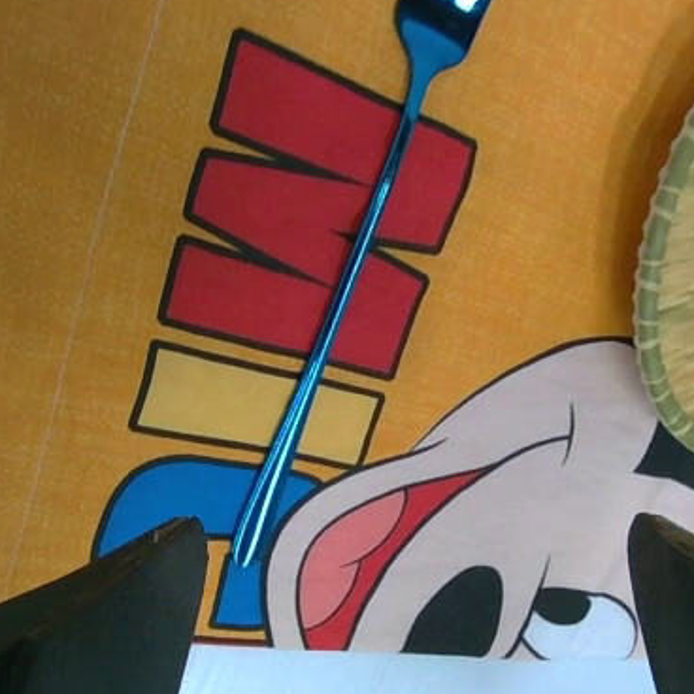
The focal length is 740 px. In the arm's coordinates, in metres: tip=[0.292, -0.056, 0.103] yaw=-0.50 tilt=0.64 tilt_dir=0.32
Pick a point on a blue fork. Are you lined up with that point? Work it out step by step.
Blue fork: pixel (440, 19)
Spot straight below the gripper: (286, 399)
Gap right in the image ≈ 0.048 m
Gap up in the image ≈ 0.102 m
Image right, in the arm's axes = (cos(yaw), sin(yaw)) = (cos(-0.50), sin(-0.50)) = (0.878, -0.479)
Image up, in the arm's axes = (-sin(yaw), cos(yaw)) = (0.479, 0.878)
Move = gap right × image right + gap up × image up = 0.048 × (0.878, -0.479) + 0.102 × (0.479, 0.878) = (0.091, 0.067) m
Target = tip + move = (0.292, -0.056) + (0.091, 0.067) = (0.383, 0.011) m
Distance to move = √(0.091² + 0.067²) = 0.113 m
Lined up (within 0.02 m)? 0.113 ≥ 0.02, so no
